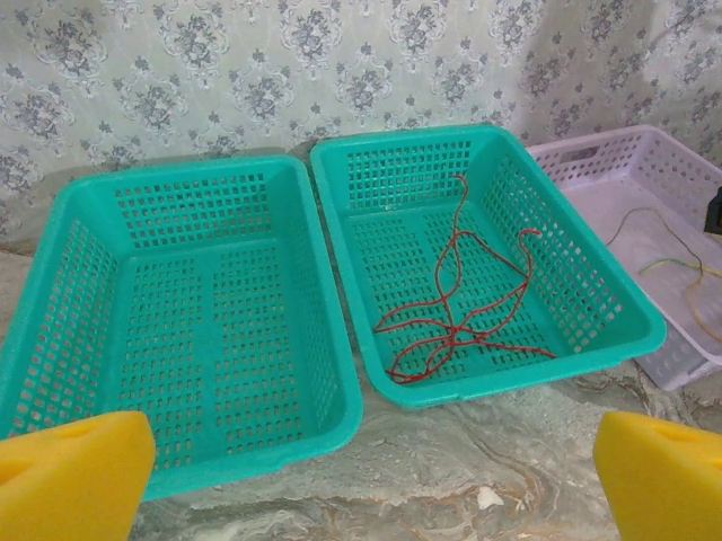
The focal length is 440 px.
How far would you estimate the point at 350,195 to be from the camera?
583 mm

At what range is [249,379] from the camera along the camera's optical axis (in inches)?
17.25

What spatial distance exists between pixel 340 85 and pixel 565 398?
0.42 m

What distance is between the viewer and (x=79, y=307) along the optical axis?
427mm

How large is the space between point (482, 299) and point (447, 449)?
0.593 ft

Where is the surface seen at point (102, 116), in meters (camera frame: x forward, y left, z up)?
(0.471, 0.284, 0.166)

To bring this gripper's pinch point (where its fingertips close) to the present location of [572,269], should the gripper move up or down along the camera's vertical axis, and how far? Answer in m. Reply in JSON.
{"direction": "up", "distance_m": 0.036}

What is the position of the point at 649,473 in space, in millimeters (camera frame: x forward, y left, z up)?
(77, -50, -36)

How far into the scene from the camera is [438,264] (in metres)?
0.54

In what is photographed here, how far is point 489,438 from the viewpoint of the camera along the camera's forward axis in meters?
0.41

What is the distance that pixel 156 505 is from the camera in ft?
1.19

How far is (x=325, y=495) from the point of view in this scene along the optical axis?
374mm

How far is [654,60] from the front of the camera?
0.57 meters

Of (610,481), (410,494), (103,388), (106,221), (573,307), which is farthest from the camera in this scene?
(106,221)

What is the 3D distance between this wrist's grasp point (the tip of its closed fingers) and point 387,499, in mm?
323

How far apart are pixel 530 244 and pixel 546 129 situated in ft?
0.66

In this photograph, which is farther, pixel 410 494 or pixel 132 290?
pixel 132 290

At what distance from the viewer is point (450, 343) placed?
1.543 feet

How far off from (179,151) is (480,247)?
0.39 meters

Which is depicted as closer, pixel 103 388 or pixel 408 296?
pixel 103 388

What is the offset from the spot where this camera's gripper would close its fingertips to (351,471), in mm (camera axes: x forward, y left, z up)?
(294, 15, -141)

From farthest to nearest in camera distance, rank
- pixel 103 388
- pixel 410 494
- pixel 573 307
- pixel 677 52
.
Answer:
pixel 677 52, pixel 573 307, pixel 103 388, pixel 410 494

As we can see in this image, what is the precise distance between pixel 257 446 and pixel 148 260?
10.96 inches

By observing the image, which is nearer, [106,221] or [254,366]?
[254,366]

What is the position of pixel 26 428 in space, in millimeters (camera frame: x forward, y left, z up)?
(326, 253, -117)

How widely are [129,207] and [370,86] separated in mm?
312

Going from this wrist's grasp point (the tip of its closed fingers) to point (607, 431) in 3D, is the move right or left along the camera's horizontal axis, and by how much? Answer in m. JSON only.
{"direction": "right", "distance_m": 0.048}
